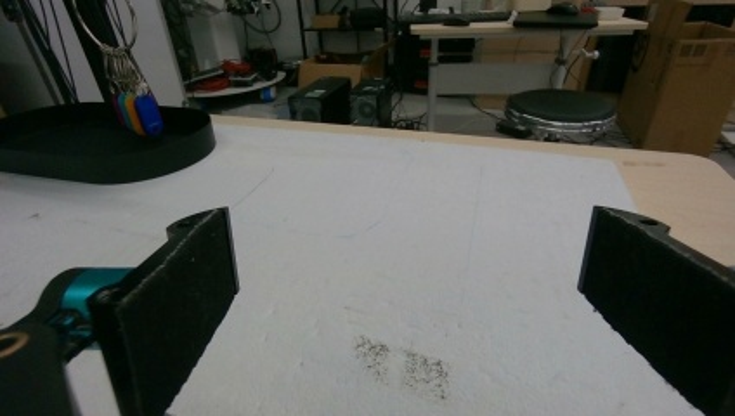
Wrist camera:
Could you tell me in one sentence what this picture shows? A robot gripper's two black jaws reach over a white-covered table with a black tray and colourful key tags on a ring at the left, in a cluttered workshop-like room with a desk, a stool and cardboard boxes behind.
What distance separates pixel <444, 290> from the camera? 235 millimeters
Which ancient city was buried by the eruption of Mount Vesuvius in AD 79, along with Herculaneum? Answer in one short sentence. Pompeii was buried by the eruption.
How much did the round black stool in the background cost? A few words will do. Can't tell from the photo.
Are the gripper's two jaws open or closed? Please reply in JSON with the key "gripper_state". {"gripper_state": "open"}
